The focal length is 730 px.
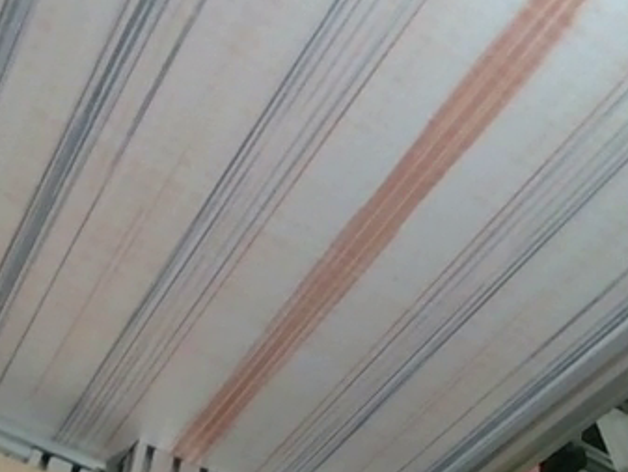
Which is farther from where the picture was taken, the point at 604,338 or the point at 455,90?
the point at 604,338

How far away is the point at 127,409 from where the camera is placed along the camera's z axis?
0.672 metres

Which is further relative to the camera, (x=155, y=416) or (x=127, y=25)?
(x=155, y=416)

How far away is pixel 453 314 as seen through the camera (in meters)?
0.618

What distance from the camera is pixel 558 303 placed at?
0.614 meters

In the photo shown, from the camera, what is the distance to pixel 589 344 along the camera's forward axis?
2.088 feet

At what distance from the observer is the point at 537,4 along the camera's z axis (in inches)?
19.08

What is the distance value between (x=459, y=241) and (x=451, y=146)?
0.082 metres

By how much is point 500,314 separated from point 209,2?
0.342 m

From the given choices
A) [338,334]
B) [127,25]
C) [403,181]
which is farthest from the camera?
[338,334]

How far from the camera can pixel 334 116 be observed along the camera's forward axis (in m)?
0.521

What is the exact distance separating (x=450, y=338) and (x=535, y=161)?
173 mm

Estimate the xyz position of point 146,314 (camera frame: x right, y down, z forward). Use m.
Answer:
(-0.144, 0.067, 0.612)

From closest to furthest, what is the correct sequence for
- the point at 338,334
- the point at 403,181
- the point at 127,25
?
1. the point at 127,25
2. the point at 403,181
3. the point at 338,334

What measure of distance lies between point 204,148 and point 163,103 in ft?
0.143

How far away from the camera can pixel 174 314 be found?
0.613m

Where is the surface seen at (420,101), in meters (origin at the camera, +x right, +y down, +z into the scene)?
(0.073, -0.092, 0.517)

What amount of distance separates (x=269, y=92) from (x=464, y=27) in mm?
135

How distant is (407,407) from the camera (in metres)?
0.675

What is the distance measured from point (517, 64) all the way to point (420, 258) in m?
0.164

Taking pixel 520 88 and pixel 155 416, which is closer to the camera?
pixel 520 88

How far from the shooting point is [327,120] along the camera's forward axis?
52.3 cm

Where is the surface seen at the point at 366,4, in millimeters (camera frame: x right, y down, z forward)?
(33, -147, 481)
